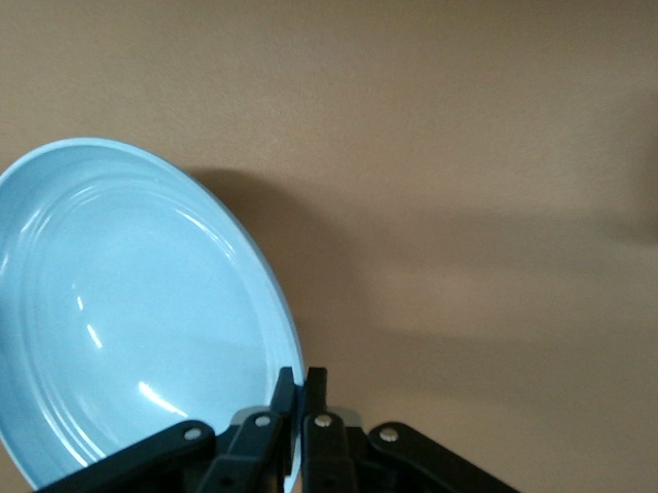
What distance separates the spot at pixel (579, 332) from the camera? The depth is 22.5 centimeters.
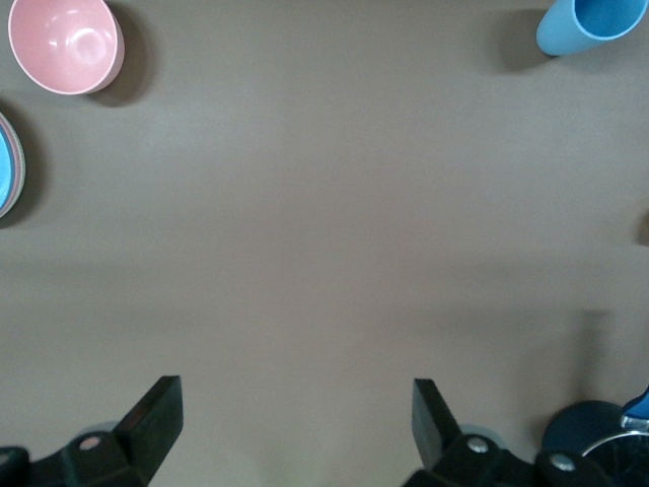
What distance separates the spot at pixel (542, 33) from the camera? The depth is 49.3 centimeters.
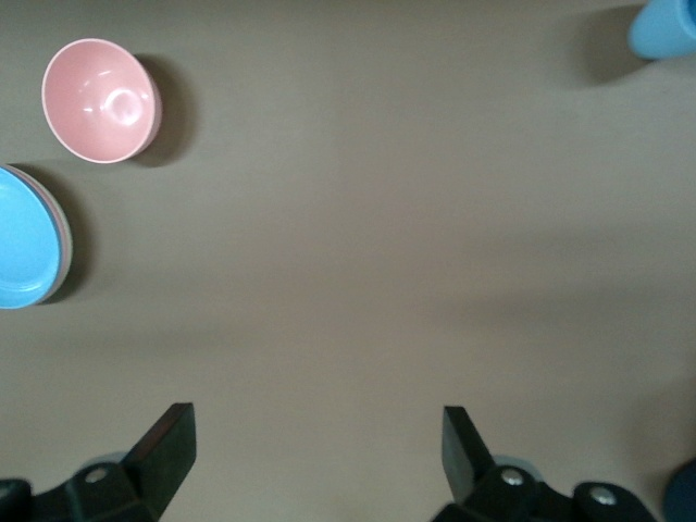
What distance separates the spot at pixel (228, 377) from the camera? The depth is 60.0 centimeters.
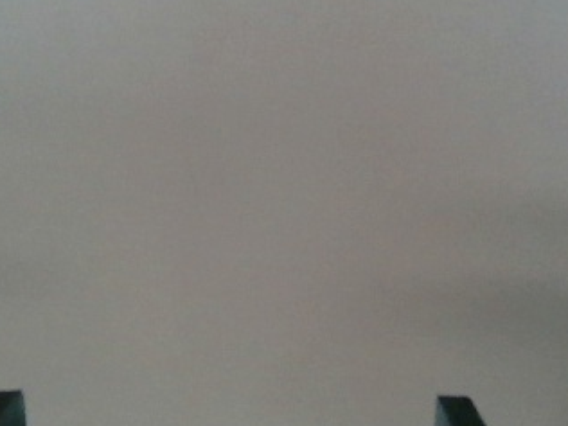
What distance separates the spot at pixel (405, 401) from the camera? The depth is 62.6 centimeters.
